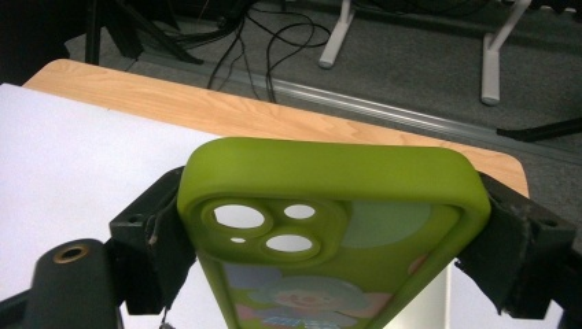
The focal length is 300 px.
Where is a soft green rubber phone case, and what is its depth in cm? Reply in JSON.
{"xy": [328, 225], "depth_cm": 7.4}
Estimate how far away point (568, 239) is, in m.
0.061
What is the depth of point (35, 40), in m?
1.148
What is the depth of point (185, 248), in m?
0.080
